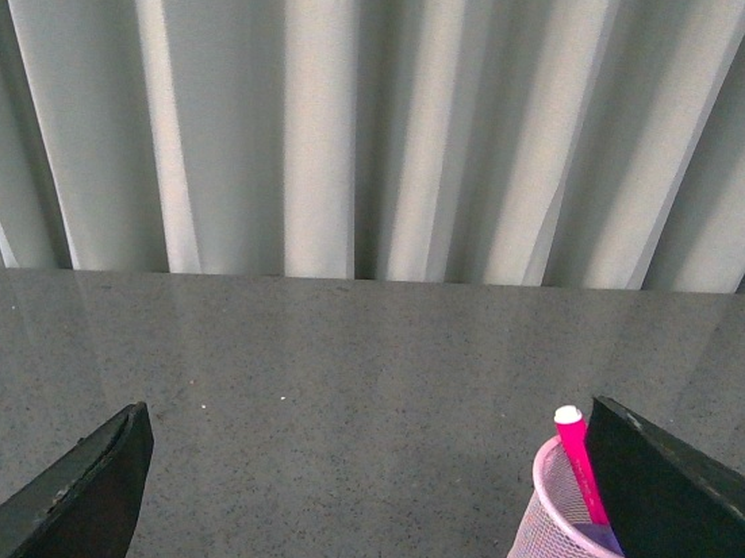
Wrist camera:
does the pink pen at (569,418) fall within 90 mm of gripper tips
Answer yes or no.
No.
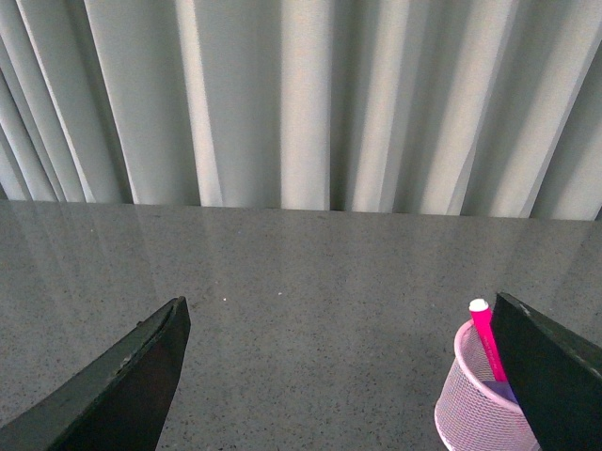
does the pink pen at (482,315) fall within 100 mm of gripper tips
Answer yes or no.
No.
